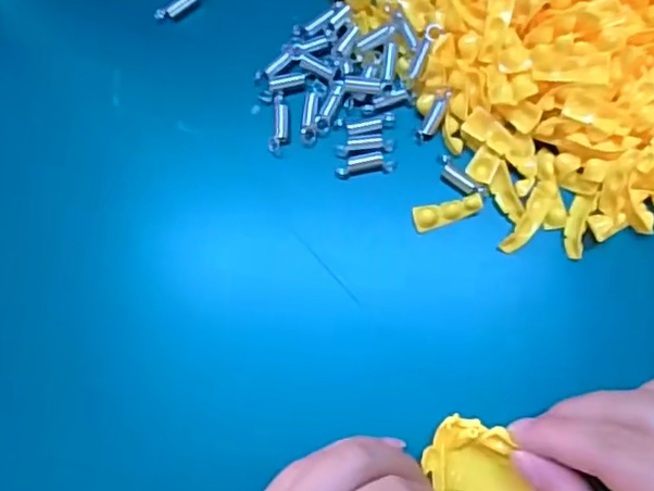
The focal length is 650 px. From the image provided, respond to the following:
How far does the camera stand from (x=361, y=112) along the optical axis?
299 mm

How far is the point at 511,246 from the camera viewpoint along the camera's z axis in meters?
0.280

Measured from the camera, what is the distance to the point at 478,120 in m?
0.285

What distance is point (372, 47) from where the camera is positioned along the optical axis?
0.293 metres

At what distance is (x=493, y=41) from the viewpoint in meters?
0.276

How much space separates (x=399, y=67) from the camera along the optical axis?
0.298m

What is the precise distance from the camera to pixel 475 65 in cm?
28.2

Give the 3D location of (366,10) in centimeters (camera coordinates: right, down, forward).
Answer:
(1.9, -10.6, 30.3)

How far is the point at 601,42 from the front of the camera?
0.263 metres

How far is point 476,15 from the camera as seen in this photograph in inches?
11.03
